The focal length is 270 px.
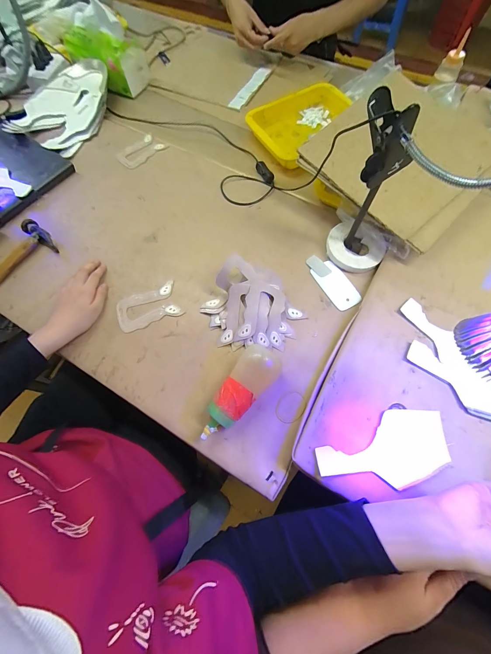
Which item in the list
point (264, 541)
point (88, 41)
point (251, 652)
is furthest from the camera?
point (88, 41)

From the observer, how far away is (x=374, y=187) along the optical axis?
1.322 feet

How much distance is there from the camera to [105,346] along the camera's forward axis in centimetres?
47.0

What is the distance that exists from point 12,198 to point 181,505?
2.268 feet

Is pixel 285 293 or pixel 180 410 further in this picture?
pixel 285 293

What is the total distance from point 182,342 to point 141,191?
1.175 feet

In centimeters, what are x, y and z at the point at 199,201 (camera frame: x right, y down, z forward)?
(-9.8, -26.7, 58.1)

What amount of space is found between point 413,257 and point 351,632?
522 millimetres

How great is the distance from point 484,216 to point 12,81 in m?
1.194

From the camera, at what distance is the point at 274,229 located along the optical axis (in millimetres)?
565

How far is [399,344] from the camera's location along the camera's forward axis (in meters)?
0.433

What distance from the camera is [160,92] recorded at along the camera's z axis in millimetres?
727

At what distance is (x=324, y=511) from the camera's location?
312 millimetres

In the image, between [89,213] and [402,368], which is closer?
[402,368]

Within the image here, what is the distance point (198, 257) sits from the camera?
1.743 ft

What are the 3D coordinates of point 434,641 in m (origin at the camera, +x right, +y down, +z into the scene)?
(0.210, 0.351, 0.303)

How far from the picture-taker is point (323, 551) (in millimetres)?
283

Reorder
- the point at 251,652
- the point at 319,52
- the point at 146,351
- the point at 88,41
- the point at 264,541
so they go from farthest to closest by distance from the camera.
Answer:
the point at 319,52, the point at 88,41, the point at 146,351, the point at 264,541, the point at 251,652

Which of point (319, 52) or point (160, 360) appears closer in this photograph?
point (160, 360)

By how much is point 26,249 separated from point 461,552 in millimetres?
752

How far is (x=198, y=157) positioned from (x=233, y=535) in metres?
0.731

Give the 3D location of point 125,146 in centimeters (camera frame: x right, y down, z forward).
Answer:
(-28.6, -42.8, 64.7)

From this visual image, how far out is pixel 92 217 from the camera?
0.575m
